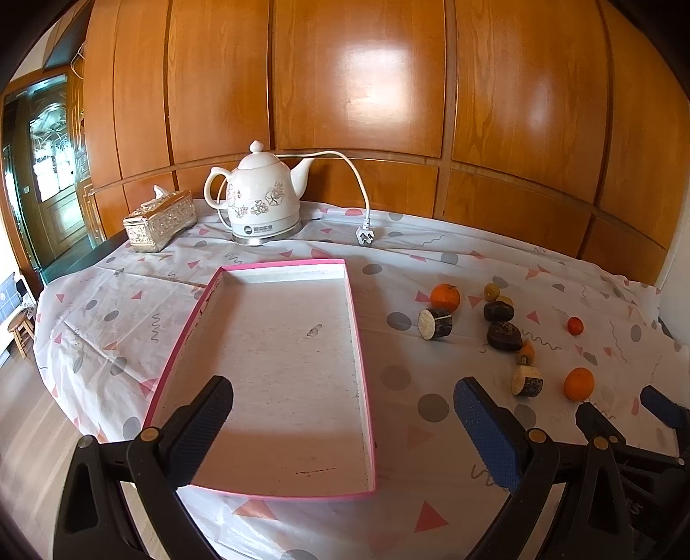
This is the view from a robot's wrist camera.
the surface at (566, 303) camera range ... 13.7 in
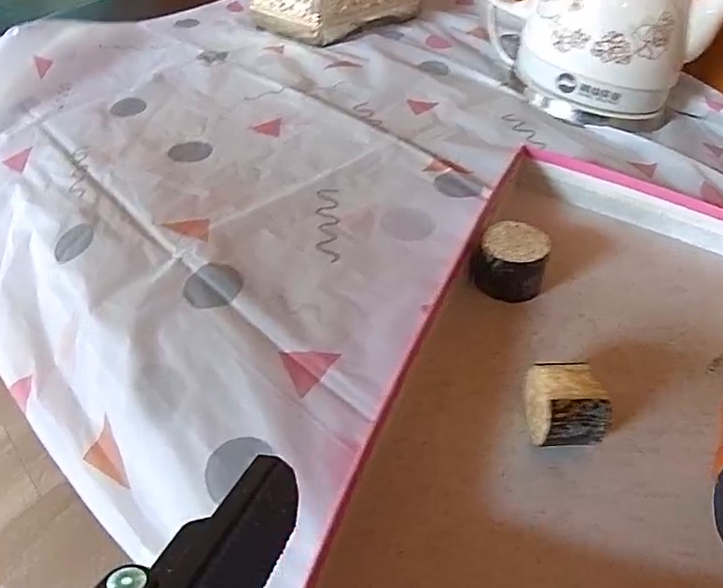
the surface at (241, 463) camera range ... 8.4 in
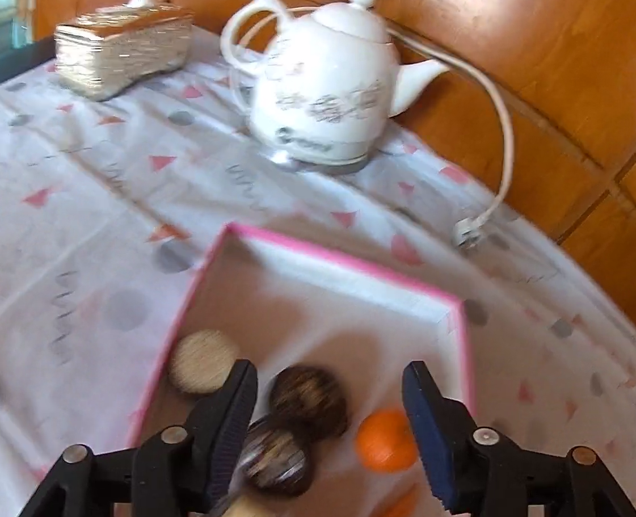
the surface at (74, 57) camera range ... 11.9 in
